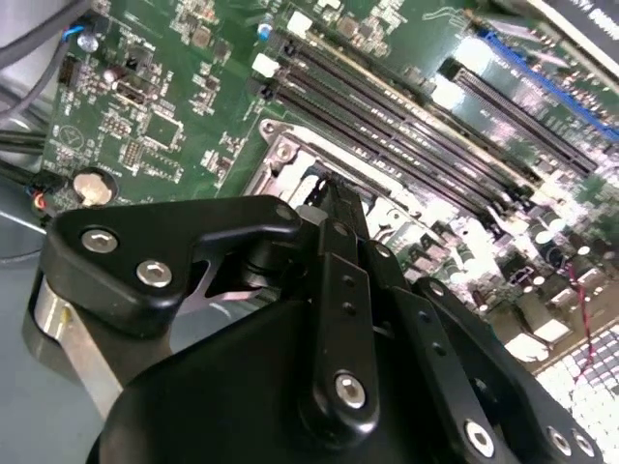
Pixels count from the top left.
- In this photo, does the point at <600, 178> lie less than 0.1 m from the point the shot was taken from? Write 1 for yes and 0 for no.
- 0
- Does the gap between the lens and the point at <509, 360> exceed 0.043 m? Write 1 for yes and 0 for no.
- 1
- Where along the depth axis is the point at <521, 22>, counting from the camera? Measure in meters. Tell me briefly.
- Maybe 0.111 m.
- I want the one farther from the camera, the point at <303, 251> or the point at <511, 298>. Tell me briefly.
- I think the point at <511, 298>.
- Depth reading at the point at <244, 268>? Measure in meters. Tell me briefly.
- Its depth is about 0.112 m.
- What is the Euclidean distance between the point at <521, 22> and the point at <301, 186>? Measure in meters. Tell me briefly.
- My estimate is 0.116 m.
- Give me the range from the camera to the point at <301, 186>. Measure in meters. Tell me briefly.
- That's 0.199 m.
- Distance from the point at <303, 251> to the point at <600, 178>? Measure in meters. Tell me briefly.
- Roughly 0.180 m in a straight line.
